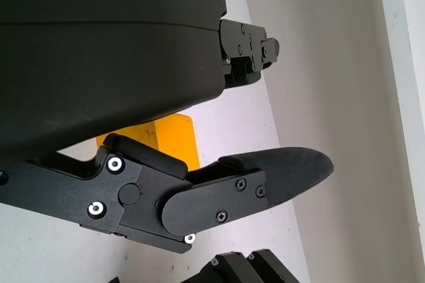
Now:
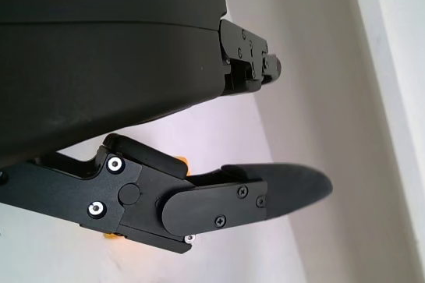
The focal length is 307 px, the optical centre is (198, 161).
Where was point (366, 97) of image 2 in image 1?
[378, 75]
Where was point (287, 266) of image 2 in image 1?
[287, 240]
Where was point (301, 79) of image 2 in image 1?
[312, 54]
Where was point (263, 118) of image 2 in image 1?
[271, 92]
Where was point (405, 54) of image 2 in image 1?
[423, 30]
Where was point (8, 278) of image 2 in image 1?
[7, 221]
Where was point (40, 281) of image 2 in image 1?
[39, 227]
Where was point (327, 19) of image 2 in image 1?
out of view
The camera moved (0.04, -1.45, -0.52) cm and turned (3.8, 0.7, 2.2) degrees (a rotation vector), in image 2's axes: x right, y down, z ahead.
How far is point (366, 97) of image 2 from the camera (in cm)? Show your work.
Same point in image 1: (378, 75)
Lens distortion: small
Without the rotation = (378, 75) rotated by (-3.8, -0.7, -2.2) degrees = (367, 91)
Parallax in y = 91 − 97 = -6 px, too small to triangulate
Depth ≈ 70.9 cm
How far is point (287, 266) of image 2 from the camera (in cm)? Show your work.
Same point in image 1: (287, 240)
Lens distortion: small
Without the rotation = (287, 240) rotated by (-3.8, -0.7, -2.2) degrees = (288, 258)
Parallax in y = 258 − 266 = -8 px, too small to triangulate
Depth ≈ 53.9 cm
